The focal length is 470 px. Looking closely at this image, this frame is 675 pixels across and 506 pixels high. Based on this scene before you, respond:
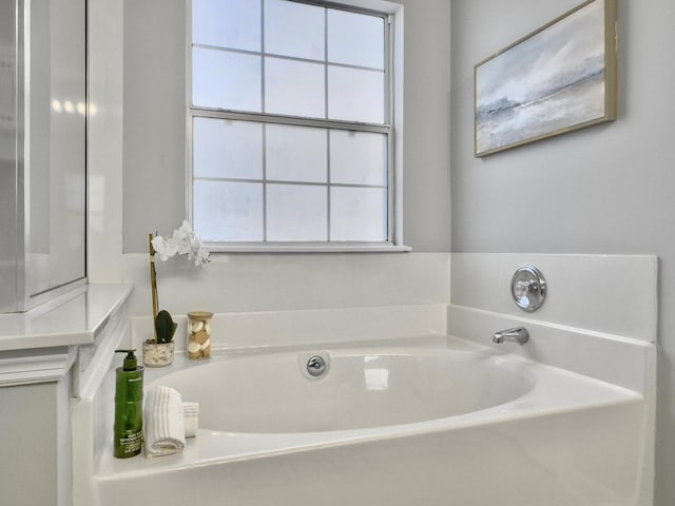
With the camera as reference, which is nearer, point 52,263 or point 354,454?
point 354,454

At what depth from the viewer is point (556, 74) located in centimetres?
172

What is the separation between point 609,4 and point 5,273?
6.10 feet

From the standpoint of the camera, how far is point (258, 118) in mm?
2193

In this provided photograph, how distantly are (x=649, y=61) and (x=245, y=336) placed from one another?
1.77m

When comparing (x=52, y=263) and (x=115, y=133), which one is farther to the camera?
(x=115, y=133)

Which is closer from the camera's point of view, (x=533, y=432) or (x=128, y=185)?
(x=533, y=432)

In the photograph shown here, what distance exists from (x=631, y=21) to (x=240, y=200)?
1.62 m

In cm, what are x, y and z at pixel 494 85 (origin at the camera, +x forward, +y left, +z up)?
(205, -69, 73)

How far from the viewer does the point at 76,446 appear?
0.89 metres

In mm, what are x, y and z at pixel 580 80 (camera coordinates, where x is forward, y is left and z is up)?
(1614, -837, 593)

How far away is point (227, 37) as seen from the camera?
2.18 metres

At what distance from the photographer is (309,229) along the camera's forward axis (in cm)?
231

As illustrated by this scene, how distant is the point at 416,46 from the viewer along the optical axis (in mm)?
2385

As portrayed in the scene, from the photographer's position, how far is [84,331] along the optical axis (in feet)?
2.60

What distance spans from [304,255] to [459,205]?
0.83 metres

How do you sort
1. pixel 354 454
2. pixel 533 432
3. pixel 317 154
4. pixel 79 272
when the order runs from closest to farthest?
pixel 354 454
pixel 533 432
pixel 79 272
pixel 317 154

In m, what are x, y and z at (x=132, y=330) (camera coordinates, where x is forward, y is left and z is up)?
(1.91, 0.83, -0.31)

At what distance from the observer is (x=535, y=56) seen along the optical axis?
1824mm

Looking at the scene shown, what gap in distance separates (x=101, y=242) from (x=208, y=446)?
1.16 meters

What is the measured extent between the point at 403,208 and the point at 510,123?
2.09 feet

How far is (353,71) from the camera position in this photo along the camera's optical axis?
2408 millimetres

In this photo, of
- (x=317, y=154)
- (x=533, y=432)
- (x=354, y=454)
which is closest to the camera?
(x=354, y=454)
